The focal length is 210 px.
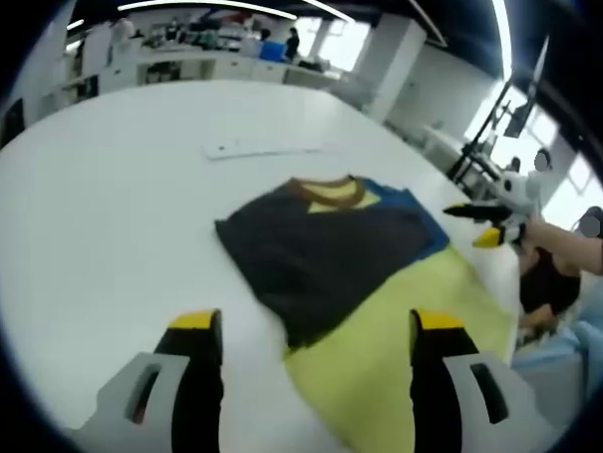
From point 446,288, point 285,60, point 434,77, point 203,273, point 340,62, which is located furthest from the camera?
point 340,62

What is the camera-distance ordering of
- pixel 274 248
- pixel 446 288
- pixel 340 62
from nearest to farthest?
pixel 274 248
pixel 446 288
pixel 340 62

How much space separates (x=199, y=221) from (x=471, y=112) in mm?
4932

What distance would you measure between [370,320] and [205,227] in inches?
7.56

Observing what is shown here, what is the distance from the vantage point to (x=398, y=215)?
319 mm

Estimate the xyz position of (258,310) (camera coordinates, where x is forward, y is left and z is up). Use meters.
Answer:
(0.169, 0.037, -0.072)

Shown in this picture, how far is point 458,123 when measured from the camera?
3.074 meters

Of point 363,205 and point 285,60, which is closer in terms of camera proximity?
point 363,205

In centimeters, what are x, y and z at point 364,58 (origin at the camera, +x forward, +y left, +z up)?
(332.2, -127.9, 358.6)

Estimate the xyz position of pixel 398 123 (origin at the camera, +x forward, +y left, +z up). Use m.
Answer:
(4.116, -2.208, 2.389)

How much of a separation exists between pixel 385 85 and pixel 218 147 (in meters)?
4.306

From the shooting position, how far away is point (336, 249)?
9.08 inches

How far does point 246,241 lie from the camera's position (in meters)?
0.208

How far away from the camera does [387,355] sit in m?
0.163

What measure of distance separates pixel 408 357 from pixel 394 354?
0.061 ft

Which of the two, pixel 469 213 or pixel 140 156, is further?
pixel 469 213

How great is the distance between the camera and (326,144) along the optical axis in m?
0.445

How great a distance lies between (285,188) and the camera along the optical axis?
28.1cm

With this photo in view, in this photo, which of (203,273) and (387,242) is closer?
(203,273)

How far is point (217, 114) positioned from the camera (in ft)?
1.352

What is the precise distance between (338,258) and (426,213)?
25.3 cm

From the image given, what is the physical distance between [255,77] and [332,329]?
2.352 metres

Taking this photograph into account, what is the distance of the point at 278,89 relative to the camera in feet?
2.401
